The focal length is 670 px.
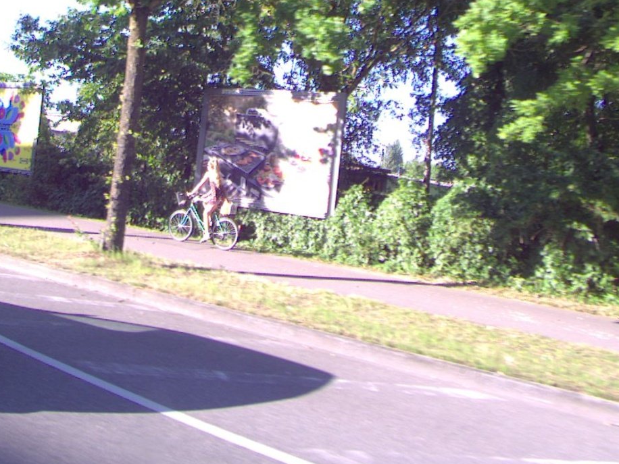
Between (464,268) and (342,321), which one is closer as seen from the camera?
(342,321)

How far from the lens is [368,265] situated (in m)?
14.2

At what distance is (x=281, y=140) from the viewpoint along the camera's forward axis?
1620 cm

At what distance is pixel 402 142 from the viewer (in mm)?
16634

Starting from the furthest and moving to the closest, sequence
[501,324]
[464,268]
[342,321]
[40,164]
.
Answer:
[40,164]
[464,268]
[501,324]
[342,321]

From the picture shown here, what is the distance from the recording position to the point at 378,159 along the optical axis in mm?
27253

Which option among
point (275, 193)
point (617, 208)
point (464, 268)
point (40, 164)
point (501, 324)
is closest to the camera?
point (501, 324)

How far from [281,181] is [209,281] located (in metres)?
6.72

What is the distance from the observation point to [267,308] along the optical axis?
8.27m

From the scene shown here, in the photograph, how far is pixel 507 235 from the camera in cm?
1307

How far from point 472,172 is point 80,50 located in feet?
36.4

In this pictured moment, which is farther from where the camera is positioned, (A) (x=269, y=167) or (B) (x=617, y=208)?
(A) (x=269, y=167)

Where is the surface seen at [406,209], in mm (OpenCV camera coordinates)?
(1874, -443, 13729)

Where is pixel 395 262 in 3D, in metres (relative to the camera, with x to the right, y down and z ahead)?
(1.68, 0.58, 14.01)

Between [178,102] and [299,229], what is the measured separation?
20.9 feet

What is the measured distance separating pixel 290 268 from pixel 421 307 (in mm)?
2967

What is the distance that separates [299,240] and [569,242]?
5.61 meters

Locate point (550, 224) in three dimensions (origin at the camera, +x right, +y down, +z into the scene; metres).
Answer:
(4.22, -0.17, 12.79)

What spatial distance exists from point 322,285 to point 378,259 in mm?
3409

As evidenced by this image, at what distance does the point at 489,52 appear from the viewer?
7.72m

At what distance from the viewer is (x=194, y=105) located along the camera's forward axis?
55.2 ft

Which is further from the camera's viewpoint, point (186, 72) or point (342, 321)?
point (186, 72)

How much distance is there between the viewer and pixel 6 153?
20.5m
